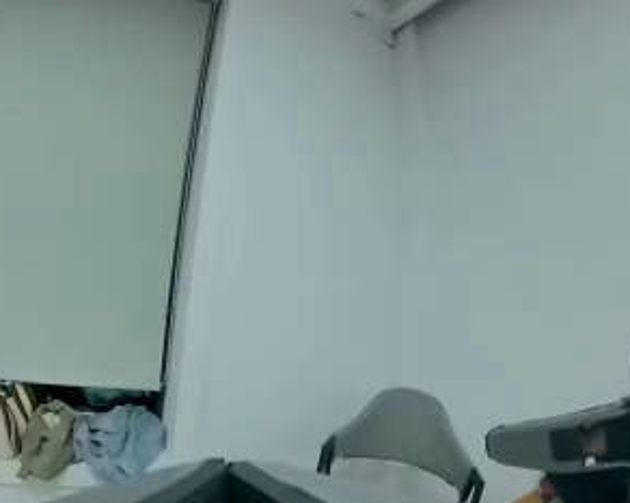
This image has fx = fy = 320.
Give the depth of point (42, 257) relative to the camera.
93.9 cm

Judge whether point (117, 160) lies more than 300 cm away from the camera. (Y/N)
N

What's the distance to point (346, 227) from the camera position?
155.3 cm

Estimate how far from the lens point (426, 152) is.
181.1 cm

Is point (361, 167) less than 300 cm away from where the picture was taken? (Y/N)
Y

